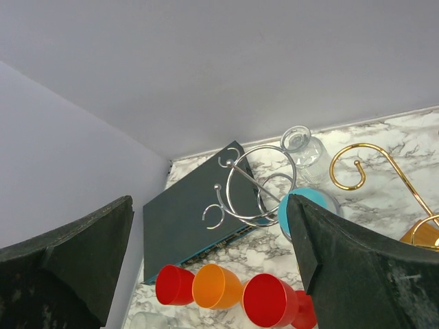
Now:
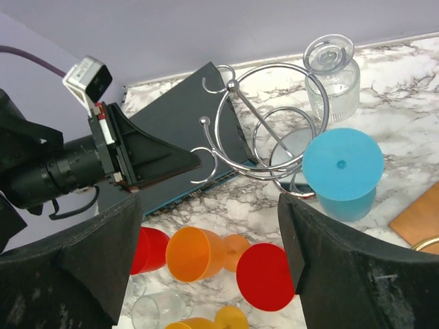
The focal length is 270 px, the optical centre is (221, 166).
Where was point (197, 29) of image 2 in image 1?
[223, 119]
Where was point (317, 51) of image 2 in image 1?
[289, 136]
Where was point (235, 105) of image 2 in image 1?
[254, 172]
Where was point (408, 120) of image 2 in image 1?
[387, 180]
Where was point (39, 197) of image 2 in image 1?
moved
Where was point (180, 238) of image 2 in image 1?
[203, 273]
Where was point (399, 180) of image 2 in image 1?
[383, 229]
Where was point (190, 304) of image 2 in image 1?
out of view
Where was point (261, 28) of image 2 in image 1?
[269, 116]
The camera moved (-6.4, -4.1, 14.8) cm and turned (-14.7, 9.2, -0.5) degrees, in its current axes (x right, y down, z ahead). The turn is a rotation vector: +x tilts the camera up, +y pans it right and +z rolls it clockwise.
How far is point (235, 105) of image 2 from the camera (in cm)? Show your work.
Same point in image 1: (254, 172)
Lens distortion: small
With the camera's turn undone = (254, 172) rotated by (14.7, -9.2, 0.5) degrees = (211, 102)
Disparity in x = 211 − 235 = -24 px
Pixels from centre = 211 − 221 = -10 px
Depth = (focal length × move right − pixels from centre × move ahead) ÷ disparity = (270 × (-6.4) − (-10) × 14.8) ÷ (-24) = (-1728 − (-148)) ÷ (-24) = -1580 ÷ (-24) = 65.8 cm
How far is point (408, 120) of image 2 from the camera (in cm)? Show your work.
Same point in image 1: (387, 180)
Lens distortion: small
With the camera's turn undone = (387, 180) rotated by (14.7, -9.2, 0.5) degrees = (335, 113)
Disparity in x = 335 − 408 = -73 px
Pixels from centre = 335 − 221 = 114 px
Depth = (focal length × move right − pixels from centre × move ahead) ÷ disparity = (270 × (-6.4) − 114 × 14.8) ÷ (-73) = (-1728 − 1687.2) ÷ (-73) = -3415.2 ÷ (-73) = 46.8 cm
